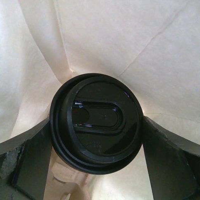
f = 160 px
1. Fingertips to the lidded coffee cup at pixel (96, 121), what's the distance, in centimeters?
approx. 2.5 cm
